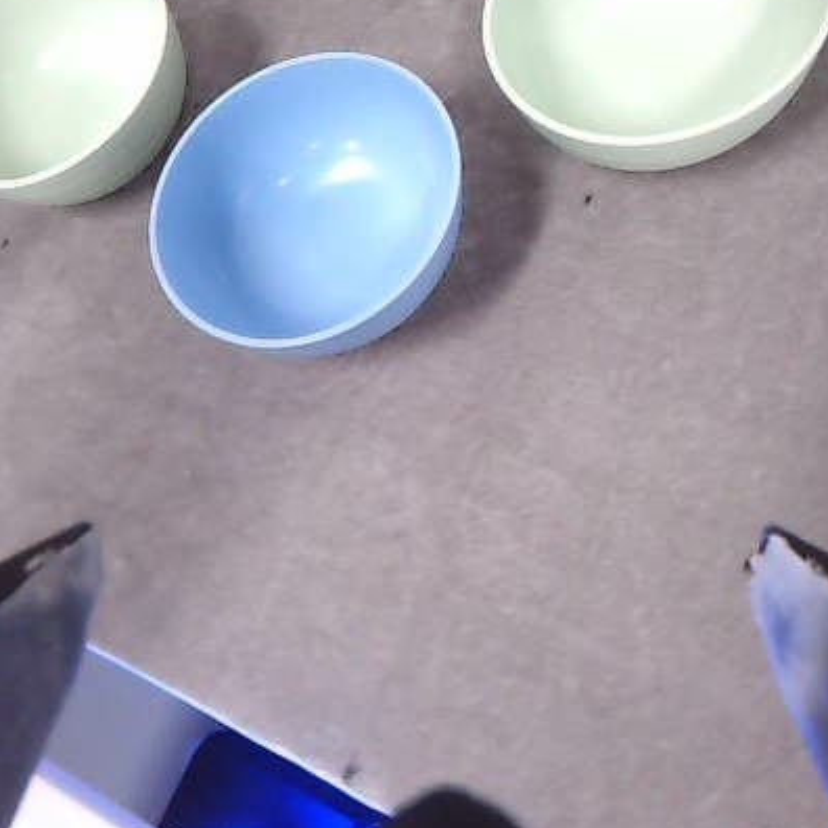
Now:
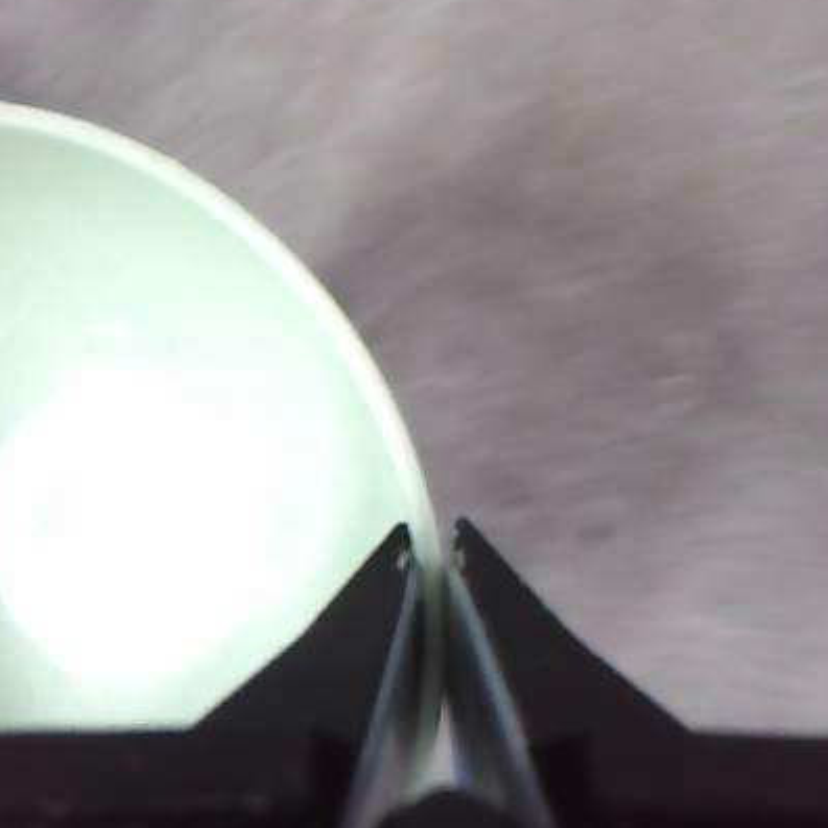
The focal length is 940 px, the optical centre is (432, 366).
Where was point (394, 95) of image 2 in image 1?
out of view
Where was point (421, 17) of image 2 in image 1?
out of view
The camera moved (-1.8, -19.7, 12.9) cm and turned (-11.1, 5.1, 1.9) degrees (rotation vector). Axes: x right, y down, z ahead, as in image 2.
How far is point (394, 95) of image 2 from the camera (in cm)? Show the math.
Same point in image 1: out of view, so can't triangulate
Estimated depth ≈ 29.4 cm
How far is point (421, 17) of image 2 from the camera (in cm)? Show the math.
Same point in image 1: out of view, so can't triangulate
Estimated depth ≈ 29.7 cm
